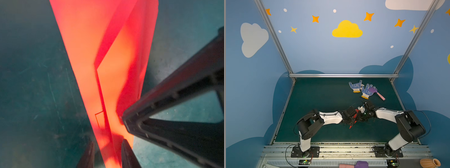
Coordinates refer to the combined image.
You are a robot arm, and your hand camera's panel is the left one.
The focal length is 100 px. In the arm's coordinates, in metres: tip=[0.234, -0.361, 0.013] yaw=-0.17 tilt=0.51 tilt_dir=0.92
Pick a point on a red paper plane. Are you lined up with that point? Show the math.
Red paper plane: pixel (90, 48)
Where the gripper would land: (107, 137)
Error right in the picture ≈ -0.015 m
Error up in the picture ≈ 0.078 m
Picture right, in the arm's axes = (cos(yaw), sin(yaw)) = (cos(-0.17), sin(-0.17)) = (0.986, -0.169)
Picture up, in the arm's axes = (-sin(yaw), cos(yaw)) = (0.169, 0.986)
Move = error right · picture right + error up · picture up = -0.015 · (0.986, -0.169) + 0.078 · (0.169, 0.986) = (-0.002, 0.079) m
Goal = tip + move = (0.234, -0.361) + (-0.002, 0.079) = (0.232, -0.282) m
Distance to move = √((-0.002)² + 0.079²) = 0.079 m
Lined up (within 0.02 m)? 0.079 ≥ 0.02, so no
